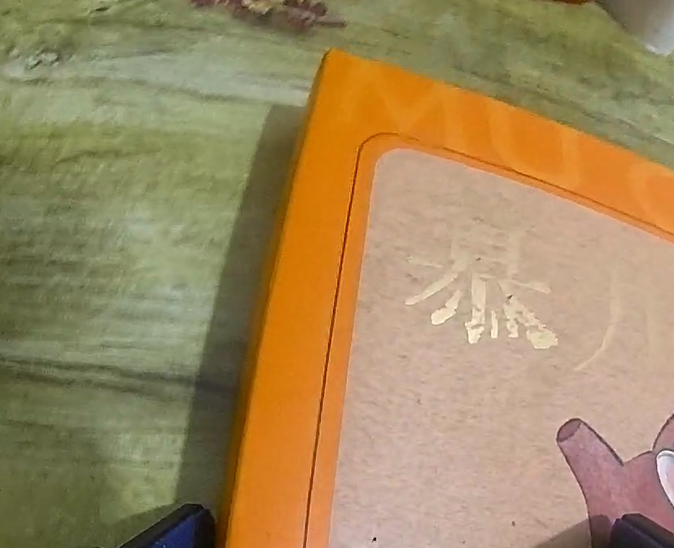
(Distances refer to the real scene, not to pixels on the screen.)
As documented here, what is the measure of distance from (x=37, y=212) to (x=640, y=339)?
0.195 m

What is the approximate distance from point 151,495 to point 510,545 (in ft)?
0.310

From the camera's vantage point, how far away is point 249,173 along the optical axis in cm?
21.4

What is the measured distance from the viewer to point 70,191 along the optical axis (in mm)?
195

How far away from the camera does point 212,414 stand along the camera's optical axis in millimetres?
168

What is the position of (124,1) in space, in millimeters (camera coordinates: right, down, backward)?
(-99, -127, -250)

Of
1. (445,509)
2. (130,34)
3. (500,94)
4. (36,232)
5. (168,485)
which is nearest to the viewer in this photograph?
(445,509)

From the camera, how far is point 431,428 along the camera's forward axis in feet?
0.447

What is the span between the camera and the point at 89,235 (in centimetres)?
18.8

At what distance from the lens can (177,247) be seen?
193 mm

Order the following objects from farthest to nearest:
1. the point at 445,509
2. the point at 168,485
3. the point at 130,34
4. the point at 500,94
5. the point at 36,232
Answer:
the point at 500,94, the point at 130,34, the point at 36,232, the point at 168,485, the point at 445,509

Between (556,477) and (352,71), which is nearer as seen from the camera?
(556,477)

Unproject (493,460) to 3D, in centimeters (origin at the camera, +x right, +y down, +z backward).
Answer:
(3.7, 4.3, -13.6)

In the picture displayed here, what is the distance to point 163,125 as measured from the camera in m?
0.217

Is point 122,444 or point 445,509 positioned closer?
point 445,509

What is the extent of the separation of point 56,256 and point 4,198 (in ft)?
0.110

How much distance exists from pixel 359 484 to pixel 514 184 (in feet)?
0.336

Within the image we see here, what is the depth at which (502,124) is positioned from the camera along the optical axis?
7.51 inches

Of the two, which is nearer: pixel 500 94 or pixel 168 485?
pixel 168 485

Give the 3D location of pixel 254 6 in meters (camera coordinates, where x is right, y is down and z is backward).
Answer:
(-0.040, -0.125, -0.264)

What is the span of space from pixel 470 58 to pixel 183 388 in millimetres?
206

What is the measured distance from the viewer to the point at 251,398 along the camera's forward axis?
5.15 inches

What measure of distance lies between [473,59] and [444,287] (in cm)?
16.9
